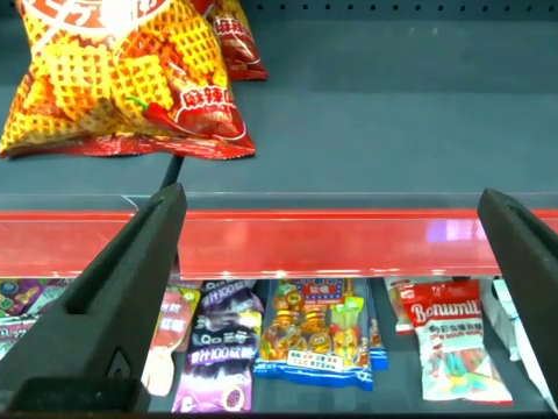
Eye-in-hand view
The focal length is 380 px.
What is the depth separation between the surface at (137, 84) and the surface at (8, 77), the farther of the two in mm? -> about 100 mm
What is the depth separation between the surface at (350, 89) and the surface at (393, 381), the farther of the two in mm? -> about 214 mm
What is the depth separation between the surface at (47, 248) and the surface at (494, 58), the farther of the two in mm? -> about 116 mm
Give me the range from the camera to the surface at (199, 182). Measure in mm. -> about 226 mm
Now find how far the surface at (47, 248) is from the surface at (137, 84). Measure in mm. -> about 101 mm
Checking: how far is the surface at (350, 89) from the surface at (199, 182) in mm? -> about 147 mm
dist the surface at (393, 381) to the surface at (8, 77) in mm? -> about 539 mm
